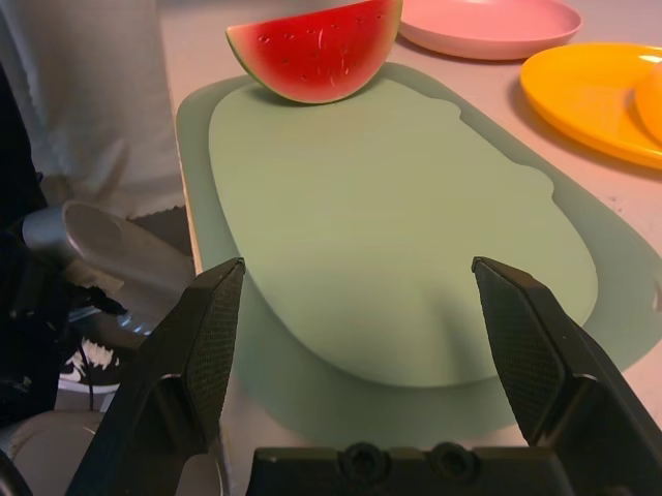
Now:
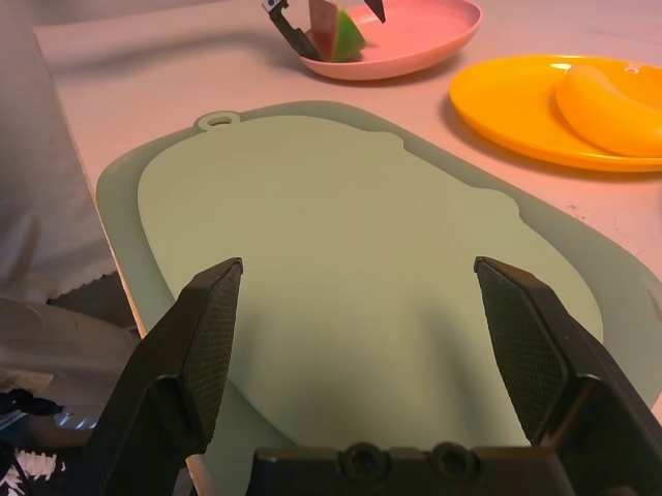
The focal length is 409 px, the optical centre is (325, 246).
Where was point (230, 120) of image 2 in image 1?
hidden
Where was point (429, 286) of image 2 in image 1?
[445, 240]
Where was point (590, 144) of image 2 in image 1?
[654, 141]
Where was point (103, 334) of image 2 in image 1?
[166, 248]
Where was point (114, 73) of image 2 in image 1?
[212, 15]
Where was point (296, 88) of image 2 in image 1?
hidden
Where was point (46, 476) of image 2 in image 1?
[102, 366]
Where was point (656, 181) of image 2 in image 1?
out of view
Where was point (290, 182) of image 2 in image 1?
[344, 132]
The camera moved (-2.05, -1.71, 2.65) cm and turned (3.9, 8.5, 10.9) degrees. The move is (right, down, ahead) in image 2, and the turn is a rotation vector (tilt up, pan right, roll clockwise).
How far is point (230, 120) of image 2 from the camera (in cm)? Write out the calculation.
Match in image 1: hidden, so can't triangulate
Depth ≈ 33.9 cm
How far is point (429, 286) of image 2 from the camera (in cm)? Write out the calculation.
Match in image 1: (445, 240)
Lens distortion: small
With the camera's turn undone = (445, 240) rotated by (-3.9, -8.5, -10.9) degrees = (381, 251)
Disparity in x = 381 - 429 = -48 px
Pixels from centre = 381 - 325 = 56 px
Depth = (focal length * move right - pixels from centre * move ahead) / disparity = (409 * (-2.05) - 56 * 2.65) / (-48) = (-838.45 - 148.4) / (-48) = -986.85 / (-48) = 20.6 cm
